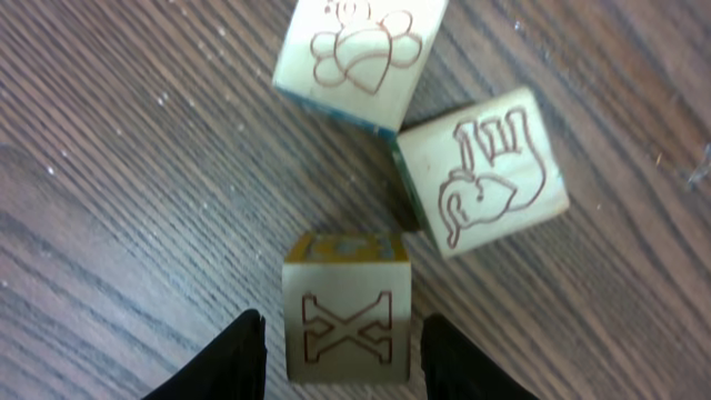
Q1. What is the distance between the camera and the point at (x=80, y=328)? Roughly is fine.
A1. 12 centimeters

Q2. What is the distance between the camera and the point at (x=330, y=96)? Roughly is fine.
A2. 8 centimeters

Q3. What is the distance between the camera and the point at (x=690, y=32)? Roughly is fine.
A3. 10 centimeters

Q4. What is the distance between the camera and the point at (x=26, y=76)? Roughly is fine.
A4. 11 centimeters

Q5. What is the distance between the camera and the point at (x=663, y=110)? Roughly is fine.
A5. 10 centimeters

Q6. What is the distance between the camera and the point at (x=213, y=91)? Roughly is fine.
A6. 11 centimeters

